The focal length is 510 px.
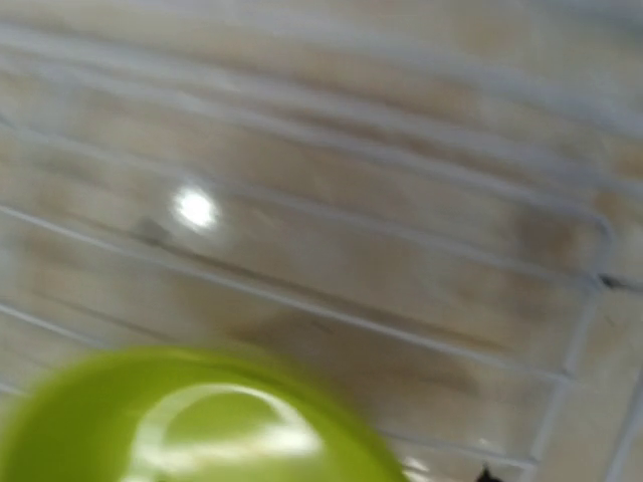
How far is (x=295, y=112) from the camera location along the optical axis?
0.176 m

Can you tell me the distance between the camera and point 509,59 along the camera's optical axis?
0.557ft

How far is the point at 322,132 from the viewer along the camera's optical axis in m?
0.175

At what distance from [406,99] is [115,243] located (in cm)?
11.7

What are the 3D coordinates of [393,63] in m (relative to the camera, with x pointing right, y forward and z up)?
(0.027, 0.173, 0.062)

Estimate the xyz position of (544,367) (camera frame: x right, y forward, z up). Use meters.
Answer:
(0.080, 0.169, -0.044)

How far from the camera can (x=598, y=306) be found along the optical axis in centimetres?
16.7

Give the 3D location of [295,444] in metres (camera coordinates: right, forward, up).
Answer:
(-0.007, 0.165, -0.068)

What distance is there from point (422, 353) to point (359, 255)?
0.040 m

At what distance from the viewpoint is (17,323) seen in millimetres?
185

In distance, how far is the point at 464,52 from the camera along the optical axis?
17.1cm

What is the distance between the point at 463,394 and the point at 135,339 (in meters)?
0.120

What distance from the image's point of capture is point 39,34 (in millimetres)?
186

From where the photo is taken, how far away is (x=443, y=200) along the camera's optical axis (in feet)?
0.564

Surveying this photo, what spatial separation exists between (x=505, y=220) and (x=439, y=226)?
2.3 centimetres

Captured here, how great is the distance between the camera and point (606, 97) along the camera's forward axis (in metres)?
0.167

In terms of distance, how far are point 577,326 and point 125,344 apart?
164 millimetres
